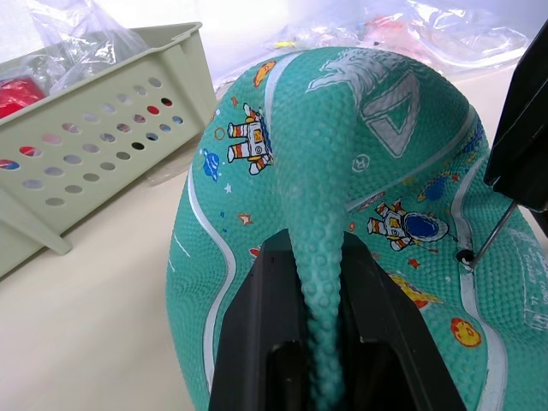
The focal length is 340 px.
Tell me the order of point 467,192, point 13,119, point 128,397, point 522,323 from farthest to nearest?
point 13,119, point 128,397, point 467,192, point 522,323

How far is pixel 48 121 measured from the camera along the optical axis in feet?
0.814

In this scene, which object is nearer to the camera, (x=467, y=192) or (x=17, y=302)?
(x=467, y=192)

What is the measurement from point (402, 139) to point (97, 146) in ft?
0.839

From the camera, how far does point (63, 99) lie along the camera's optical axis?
254 mm

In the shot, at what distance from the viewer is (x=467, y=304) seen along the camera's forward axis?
103mm

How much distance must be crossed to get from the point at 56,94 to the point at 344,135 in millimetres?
259

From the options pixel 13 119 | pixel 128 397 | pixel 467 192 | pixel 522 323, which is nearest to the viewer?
pixel 522 323

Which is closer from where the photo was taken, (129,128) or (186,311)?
(186,311)

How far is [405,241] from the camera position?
123 millimetres

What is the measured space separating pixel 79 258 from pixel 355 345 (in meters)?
0.278

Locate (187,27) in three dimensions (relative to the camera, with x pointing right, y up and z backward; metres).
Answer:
(-0.091, 0.188, -0.354)

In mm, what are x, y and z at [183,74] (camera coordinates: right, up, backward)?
(-88, 128, -327)

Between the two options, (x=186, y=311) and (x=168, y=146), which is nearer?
(x=186, y=311)

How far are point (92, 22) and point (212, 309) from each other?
0.506m

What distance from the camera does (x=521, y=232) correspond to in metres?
0.128

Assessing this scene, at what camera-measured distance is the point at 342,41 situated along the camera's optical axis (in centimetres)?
50.4

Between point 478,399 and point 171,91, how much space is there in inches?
12.95

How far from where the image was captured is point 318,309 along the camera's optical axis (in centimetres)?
6.1

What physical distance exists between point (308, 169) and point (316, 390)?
0.040 meters

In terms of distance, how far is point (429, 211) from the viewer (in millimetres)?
134

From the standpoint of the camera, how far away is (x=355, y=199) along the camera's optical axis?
11.8 cm

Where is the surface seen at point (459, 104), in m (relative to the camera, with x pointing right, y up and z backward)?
(0.068, 0.037, -0.123)
